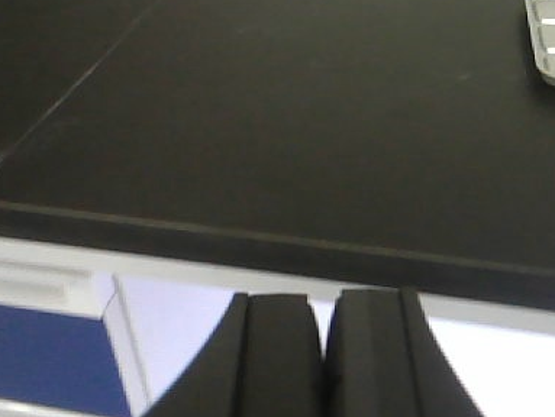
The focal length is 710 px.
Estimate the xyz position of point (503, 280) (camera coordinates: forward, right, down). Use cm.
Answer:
(33.2, 10.6, 3.4)

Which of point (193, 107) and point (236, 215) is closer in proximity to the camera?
point (236, 215)

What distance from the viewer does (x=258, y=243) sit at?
36.0 centimetres

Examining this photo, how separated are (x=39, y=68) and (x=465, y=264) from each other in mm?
330

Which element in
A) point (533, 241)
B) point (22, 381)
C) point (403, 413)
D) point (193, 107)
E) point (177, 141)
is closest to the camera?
point (403, 413)

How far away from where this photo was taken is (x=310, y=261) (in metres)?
0.36

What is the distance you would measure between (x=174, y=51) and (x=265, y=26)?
0.07m

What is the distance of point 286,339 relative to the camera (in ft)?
0.35

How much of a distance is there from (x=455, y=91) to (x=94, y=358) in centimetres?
29.8

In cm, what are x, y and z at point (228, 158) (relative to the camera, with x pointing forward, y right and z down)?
(40.6, -2.8, -2.8)

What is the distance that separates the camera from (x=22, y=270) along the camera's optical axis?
0.45 metres

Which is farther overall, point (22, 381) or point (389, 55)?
point (22, 381)

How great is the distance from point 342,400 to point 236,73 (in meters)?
0.41

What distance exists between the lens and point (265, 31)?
0.53 metres

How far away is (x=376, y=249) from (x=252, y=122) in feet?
0.42

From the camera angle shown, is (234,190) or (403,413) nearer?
(403,413)

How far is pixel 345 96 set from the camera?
1.467 feet

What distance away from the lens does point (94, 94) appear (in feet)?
1.54

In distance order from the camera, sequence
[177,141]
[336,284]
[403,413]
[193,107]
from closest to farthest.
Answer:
[403,413] → [336,284] → [177,141] → [193,107]

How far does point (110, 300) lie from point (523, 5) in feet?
1.21

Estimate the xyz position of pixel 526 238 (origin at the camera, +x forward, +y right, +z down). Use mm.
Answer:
(338, 119, 14)

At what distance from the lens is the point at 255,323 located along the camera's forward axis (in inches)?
4.37

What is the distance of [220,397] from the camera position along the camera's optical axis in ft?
0.30
